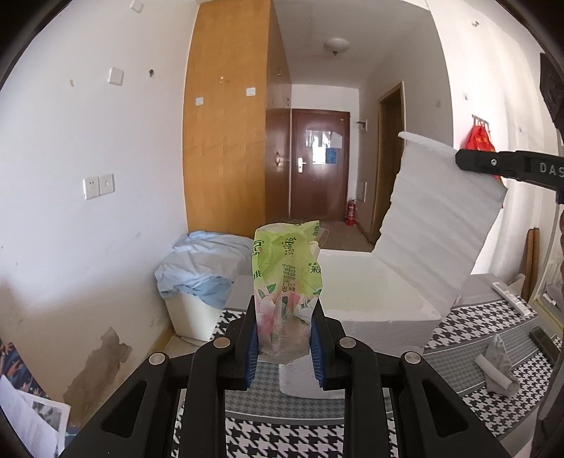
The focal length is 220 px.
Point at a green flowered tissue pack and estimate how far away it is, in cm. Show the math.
Pixel: (287, 278)
Edge pixels: (254, 293), (321, 292)
Span in the image = sqrt((321 - 254)^2 + (293 - 292)^2) = 67 px
Actual span: about 3.5 cm
Depth = focal length * actual span / span in the image = 220 * 3.5 / 67 = 11.5 cm
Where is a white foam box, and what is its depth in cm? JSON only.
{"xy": [373, 303], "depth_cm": 34.0}
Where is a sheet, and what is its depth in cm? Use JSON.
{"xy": [437, 225], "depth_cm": 16.8}
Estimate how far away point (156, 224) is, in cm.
110.8
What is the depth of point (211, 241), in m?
1.387
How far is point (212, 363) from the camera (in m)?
0.066
